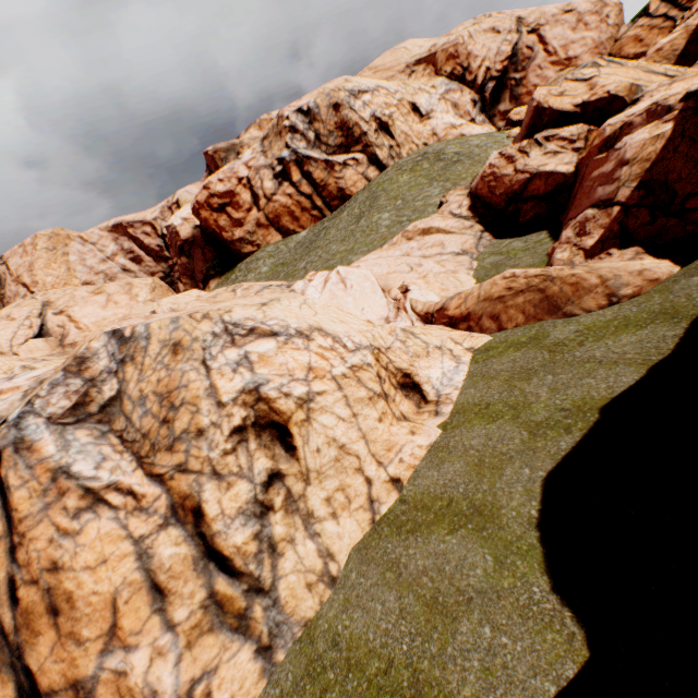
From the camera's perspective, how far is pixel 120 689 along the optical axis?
20.4 feet

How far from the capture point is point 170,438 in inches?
299

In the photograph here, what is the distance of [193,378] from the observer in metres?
8.04

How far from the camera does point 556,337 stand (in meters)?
10.2

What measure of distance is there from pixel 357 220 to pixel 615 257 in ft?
84.7

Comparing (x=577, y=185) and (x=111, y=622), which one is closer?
(x=111, y=622)

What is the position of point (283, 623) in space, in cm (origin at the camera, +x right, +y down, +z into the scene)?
(-133, 554, 705)

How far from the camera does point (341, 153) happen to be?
4503 cm

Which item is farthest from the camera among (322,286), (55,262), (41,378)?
(55,262)

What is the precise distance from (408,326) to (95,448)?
10862 millimetres

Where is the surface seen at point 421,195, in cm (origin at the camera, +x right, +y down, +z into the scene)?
(656, -1386, 3158)

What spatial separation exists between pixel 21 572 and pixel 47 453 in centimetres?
232

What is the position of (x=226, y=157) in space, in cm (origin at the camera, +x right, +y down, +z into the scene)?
(-2176, -3395, 6191)

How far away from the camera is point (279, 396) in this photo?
8.26 meters

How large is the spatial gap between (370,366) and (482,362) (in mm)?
4178

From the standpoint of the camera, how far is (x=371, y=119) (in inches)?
1750

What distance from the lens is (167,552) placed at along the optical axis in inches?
271

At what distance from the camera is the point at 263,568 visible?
717 cm

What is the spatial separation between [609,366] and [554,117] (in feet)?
61.0

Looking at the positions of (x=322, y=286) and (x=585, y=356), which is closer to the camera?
(x=585, y=356)

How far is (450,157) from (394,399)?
36.7 m

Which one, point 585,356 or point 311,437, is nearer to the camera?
point 311,437

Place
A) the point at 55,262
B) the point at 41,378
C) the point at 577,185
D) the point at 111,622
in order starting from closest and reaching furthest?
the point at 111,622
the point at 41,378
the point at 577,185
the point at 55,262
